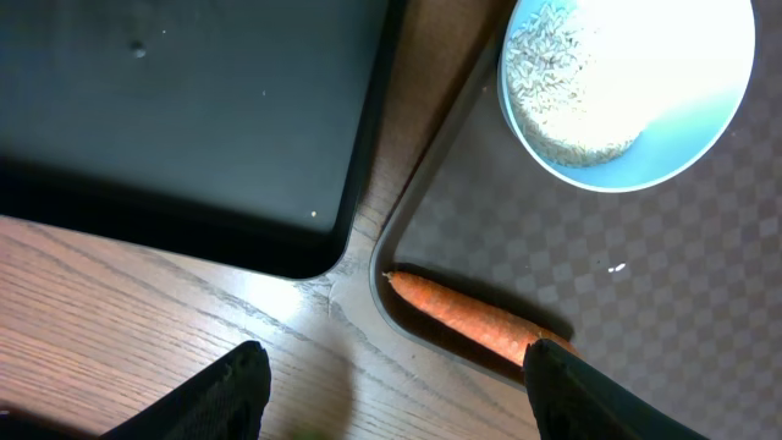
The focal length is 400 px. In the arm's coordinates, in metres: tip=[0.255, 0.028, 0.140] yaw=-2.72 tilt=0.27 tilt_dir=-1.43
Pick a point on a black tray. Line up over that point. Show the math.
Black tray: at (183, 110)
Where the gripper would land: (374, 227)
Gap right in the image ≈ -0.104 m
Gap up in the image ≈ 0.068 m
Image right, in the arm's axes = (cos(yaw), sin(yaw)) = (cos(-2.72), sin(-2.72)) = (-0.912, -0.409)
Image up, in the arm's axes = (-sin(yaw), cos(yaw)) = (0.409, -0.912)
Move = gap right × image right + gap up × image up = -0.104 × (-0.912, -0.409) + 0.068 × (0.409, -0.912) = (0.123, -0.019) m
Goal = tip + move = (0.255, 0.028) + (0.123, -0.019) = (0.378, 0.009) m
Distance to move = √(0.123² + (-0.019)²) = 0.124 m
Lined up to begin with (within 0.02 m)? 0.124 ≥ 0.02, so no
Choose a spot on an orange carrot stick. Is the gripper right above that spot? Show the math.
Orange carrot stick: at (471, 314)
Where the gripper would land: (374, 227)
Gap right in the image ≈ 0.057 m
Gap up in the image ≈ -0.049 m
Image right, in the arm's axes = (cos(yaw), sin(yaw)) = (cos(-2.72), sin(-2.72)) = (-0.912, -0.409)
Image up, in the arm's axes = (-sin(yaw), cos(yaw)) = (0.409, -0.912)
Move = gap right × image right + gap up × image up = 0.057 × (-0.912, -0.409) + (-0.049) × (0.409, -0.912) = (-0.072, 0.021) m
Goal = tip + move = (0.255, 0.028) + (-0.072, 0.021) = (0.183, 0.049) m
Distance to move = √((-0.072)² + 0.021²) = 0.075 m
Lined up (within 0.02 m)? 0.075 ≥ 0.02, so no
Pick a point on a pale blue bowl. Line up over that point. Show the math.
Pale blue bowl: at (684, 135)
Where the gripper would land: (374, 227)
Gap right in the image ≈ 0.160 m
Gap up in the image ≈ 0.056 m
Image right, in the arm's axes = (cos(yaw), sin(yaw)) = (cos(-2.72), sin(-2.72)) = (-0.912, -0.409)
Image up, in the arm's axes = (-sin(yaw), cos(yaw)) = (0.409, -0.912)
Move = gap right × image right + gap up × image up = 0.160 × (-0.912, -0.409) + 0.056 × (0.409, -0.912) = (-0.123, -0.117) m
Goal = tip + move = (0.255, 0.028) + (-0.123, -0.117) = (0.132, -0.089) m
Distance to move = √((-0.123)² + (-0.117)²) = 0.170 m
Lined up to begin with (within 0.02 m)? 0.170 ≥ 0.02, so no
